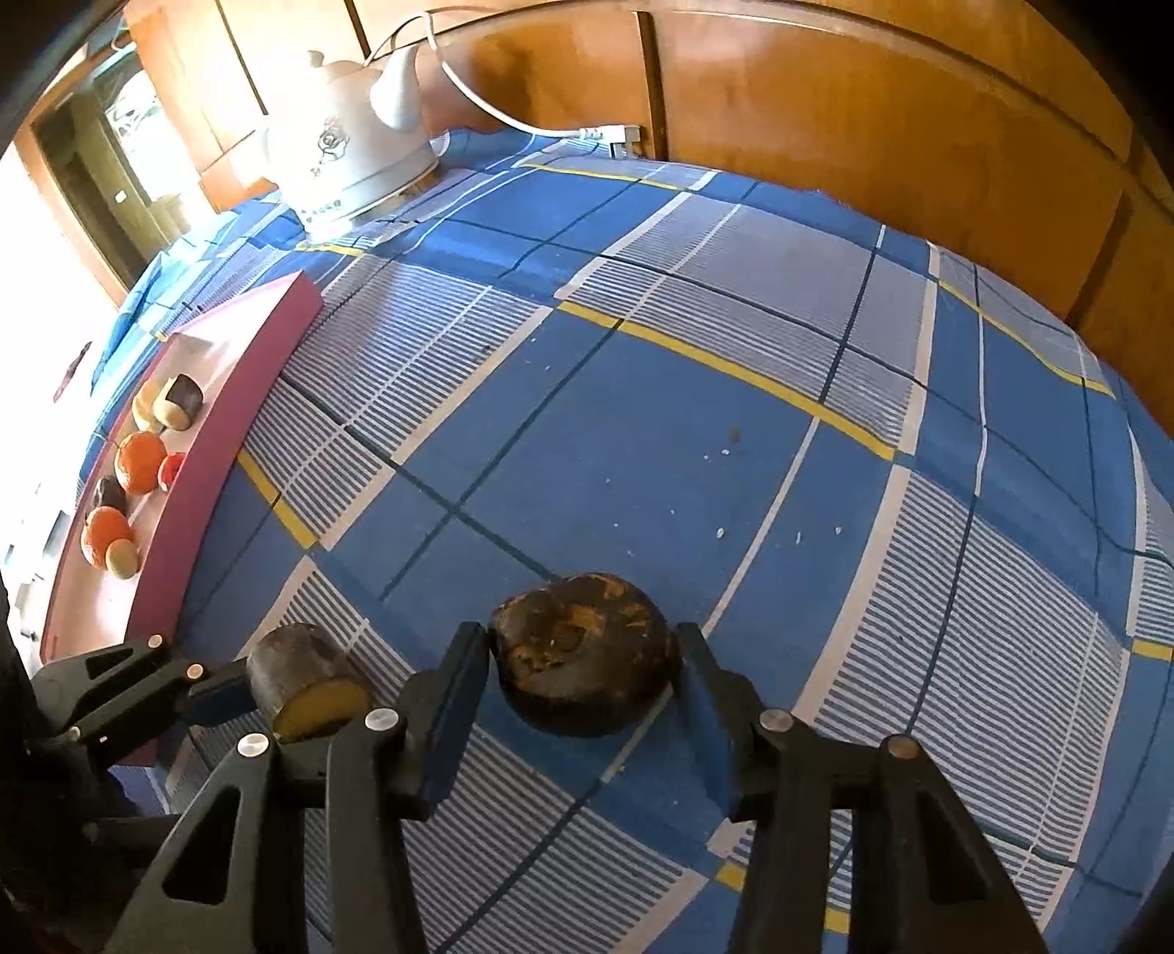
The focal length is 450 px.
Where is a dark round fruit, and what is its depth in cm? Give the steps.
Position in the image: (585, 650)
Edges: (502, 688), (667, 625)
Size in pixels = sqrt((667 - 502)^2 + (688 - 625)^2) = 177 px
Real size: about 4.4 cm
Distance from the camera = focal length * real size / size in pixels = 450 * 4.4 / 177 = 11.2 cm
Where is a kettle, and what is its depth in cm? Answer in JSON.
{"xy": [328, 173], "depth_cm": 25.4}
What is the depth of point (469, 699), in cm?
9.4
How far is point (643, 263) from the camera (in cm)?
21.2
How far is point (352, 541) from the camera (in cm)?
15.9
